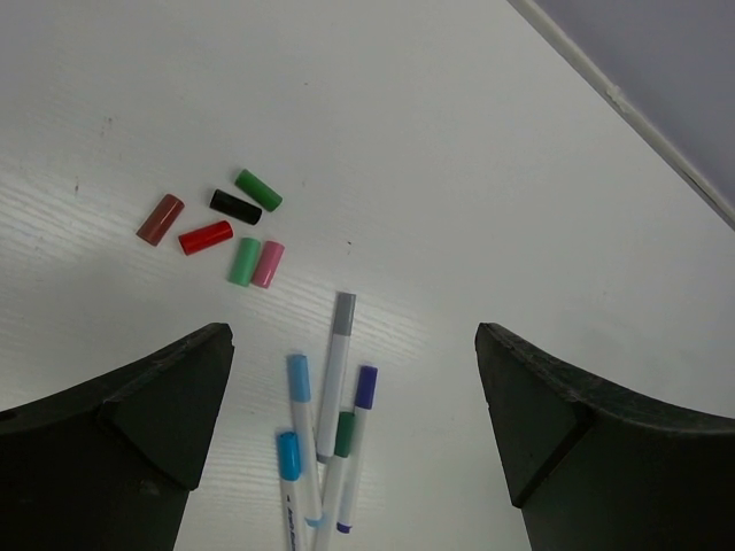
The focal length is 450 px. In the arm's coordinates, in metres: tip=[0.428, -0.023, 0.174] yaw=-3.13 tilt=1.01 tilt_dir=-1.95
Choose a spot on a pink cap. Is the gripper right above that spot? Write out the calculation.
Pink cap: at (271, 253)
Going straight down, the gripper lands at: (233, 311)
Gap right in the picture ~ 0.023 m
Gap up in the picture ~ 0.038 m
Picture right, in the arm's axes = (cos(yaw), sin(yaw)) = (cos(-3.13), sin(-3.13)) = (-1.000, -0.012)
Picture up, in the arm's axes = (-sin(yaw), cos(yaw)) = (0.012, -1.000)
Move = gap right * picture right + gap up * picture up = 0.023 * (-1.000, -0.012) + 0.038 * (0.012, -1.000) = (-0.023, -0.038) m
Goal = tip + move = (0.428, -0.023) + (-0.023, -0.038) = (0.405, -0.061) m
Distance to move = sqrt((-0.023)**2 + (-0.038)**2) = 0.044 m
Lined up (within 0.02 m)? 0.044 >= 0.02, so no
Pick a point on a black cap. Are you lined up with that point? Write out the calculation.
Black cap: at (223, 201)
Going straight down, the gripper lands at: (233, 311)
Gap right in the picture ~ -0.008 m
Gap up in the picture ~ 0.068 m
Picture right, in the arm's axes = (cos(yaw), sin(yaw)) = (cos(-3.13), sin(-3.13)) = (-1.000, -0.012)
Picture up, in the arm's axes = (-sin(yaw), cos(yaw)) = (0.012, -1.000)
Move = gap right * picture right + gap up * picture up = -0.008 * (-1.000, -0.012) + 0.068 * (0.012, -1.000) = (0.009, -0.068) m
Goal = tip + move = (0.428, -0.023) + (0.009, -0.068) = (0.437, -0.091) m
Distance to move = sqrt(0.009**2 + (-0.068)**2) = 0.069 m
Lined up (within 0.02 m)? 0.069 >= 0.02, so no
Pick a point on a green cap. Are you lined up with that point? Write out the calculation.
Green cap: at (248, 183)
Going straight down, the gripper lands at: (233, 311)
Gap right in the picture ~ 0.007 m
Gap up in the picture ~ 0.081 m
Picture right, in the arm's axes = (cos(yaw), sin(yaw)) = (cos(-3.13), sin(-3.13)) = (-1.000, -0.012)
Picture up, in the arm's axes = (-sin(yaw), cos(yaw)) = (0.012, -1.000)
Move = gap right * picture right + gap up * picture up = 0.007 * (-1.000, -0.012) + 0.081 * (0.012, -1.000) = (-0.006, -0.081) m
Goal = tip + move = (0.428, -0.023) + (-0.006, -0.081) = (0.422, -0.104) m
Distance to move = sqrt((-0.006)**2 + (-0.081)**2) = 0.081 m
Lined up (within 0.02 m)? 0.081 >= 0.02, so no
